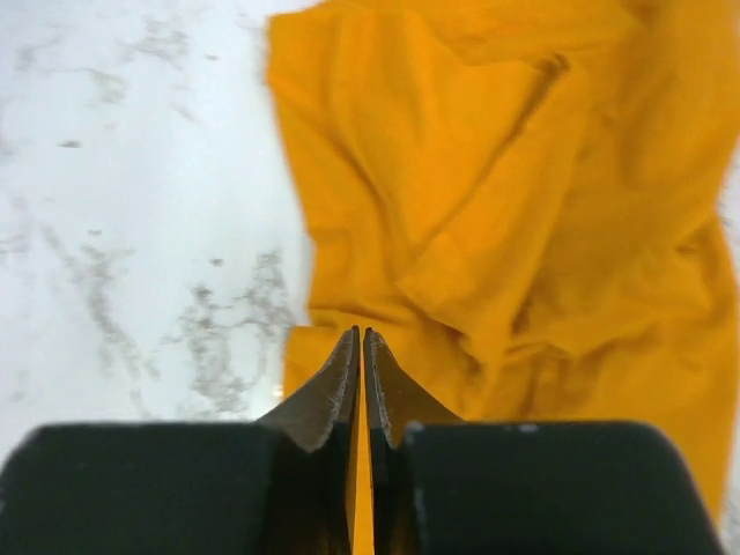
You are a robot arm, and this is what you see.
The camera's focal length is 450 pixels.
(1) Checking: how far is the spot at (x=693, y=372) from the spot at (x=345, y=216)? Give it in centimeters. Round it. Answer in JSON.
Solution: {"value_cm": 19}
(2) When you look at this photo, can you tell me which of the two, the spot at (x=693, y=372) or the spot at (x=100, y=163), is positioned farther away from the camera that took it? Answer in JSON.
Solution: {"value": "spot at (x=100, y=163)"}
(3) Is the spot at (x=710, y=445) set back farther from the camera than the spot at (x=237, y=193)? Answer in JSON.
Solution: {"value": false}
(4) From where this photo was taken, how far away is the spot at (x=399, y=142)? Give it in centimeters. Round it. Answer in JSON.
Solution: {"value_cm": 23}
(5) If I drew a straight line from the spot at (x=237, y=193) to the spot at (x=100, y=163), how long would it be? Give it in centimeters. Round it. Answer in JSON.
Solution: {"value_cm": 9}
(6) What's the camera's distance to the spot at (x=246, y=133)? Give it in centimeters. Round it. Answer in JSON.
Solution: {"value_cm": 27}
